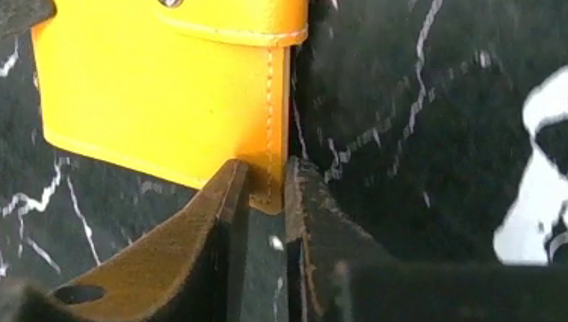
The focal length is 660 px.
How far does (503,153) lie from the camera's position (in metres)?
0.127

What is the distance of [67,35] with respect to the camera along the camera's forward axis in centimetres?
16.5

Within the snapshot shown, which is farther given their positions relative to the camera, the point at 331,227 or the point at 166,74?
the point at 166,74

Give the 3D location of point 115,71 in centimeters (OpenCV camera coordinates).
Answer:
(-4.1, -2.2, 16.0)

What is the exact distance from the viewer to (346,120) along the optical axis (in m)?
0.143

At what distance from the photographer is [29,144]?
0.688 ft

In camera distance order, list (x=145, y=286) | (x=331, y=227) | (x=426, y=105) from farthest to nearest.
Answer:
1. (x=426, y=105)
2. (x=331, y=227)
3. (x=145, y=286)

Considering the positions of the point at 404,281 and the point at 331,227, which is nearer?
the point at 404,281

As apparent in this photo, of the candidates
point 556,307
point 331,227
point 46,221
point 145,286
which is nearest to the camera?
point 556,307

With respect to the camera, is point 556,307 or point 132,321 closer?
point 556,307

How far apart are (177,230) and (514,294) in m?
0.073

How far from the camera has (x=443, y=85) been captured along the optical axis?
128 millimetres

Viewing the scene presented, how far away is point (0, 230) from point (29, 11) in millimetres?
107

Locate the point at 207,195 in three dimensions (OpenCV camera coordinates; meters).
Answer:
(-0.014, 0.006, 0.119)

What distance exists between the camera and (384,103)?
13.7cm

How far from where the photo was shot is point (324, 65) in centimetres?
14.1

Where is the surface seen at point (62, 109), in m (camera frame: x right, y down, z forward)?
(-0.060, -0.014, 0.178)

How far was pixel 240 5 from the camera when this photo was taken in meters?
0.126

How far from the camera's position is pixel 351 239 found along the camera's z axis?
0.095 meters

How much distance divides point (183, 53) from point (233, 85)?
14mm

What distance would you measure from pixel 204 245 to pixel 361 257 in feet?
0.076

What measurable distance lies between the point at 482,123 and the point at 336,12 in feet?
0.122
